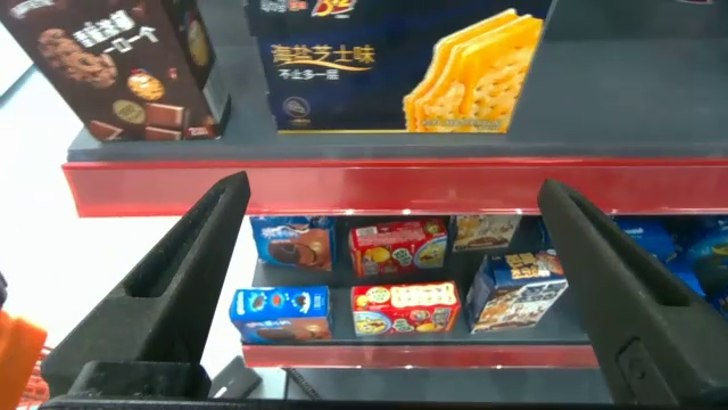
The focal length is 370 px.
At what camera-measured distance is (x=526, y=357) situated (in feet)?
1.746

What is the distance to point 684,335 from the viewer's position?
0.238ft

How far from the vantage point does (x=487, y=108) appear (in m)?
0.228

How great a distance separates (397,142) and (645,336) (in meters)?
0.174

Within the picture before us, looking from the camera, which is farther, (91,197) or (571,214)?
(91,197)

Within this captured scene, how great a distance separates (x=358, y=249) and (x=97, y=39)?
40.8 centimetres

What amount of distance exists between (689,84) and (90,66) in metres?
0.404

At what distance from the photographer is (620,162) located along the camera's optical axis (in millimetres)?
233

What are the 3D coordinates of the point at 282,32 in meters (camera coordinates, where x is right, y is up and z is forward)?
(-0.043, 0.092, 0.196)

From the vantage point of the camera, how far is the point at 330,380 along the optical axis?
80.3cm

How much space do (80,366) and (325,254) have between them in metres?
0.518

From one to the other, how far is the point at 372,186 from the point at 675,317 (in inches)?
6.95

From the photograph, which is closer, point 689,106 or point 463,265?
point 689,106

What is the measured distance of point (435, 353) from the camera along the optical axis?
53.3 centimetres

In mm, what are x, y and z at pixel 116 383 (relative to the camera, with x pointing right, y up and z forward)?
(-42, -29, 62)

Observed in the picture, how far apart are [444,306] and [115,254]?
1213 millimetres

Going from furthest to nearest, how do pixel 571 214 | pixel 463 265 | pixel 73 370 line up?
pixel 463 265
pixel 571 214
pixel 73 370

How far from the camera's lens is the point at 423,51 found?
0.202 m

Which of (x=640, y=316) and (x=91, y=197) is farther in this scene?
(x=91, y=197)

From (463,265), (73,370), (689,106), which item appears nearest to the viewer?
(73,370)

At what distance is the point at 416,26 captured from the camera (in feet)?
0.630

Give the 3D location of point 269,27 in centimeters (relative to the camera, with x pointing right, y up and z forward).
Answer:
(-5.0, 9.4, 19.4)

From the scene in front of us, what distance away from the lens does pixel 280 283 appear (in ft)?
1.931
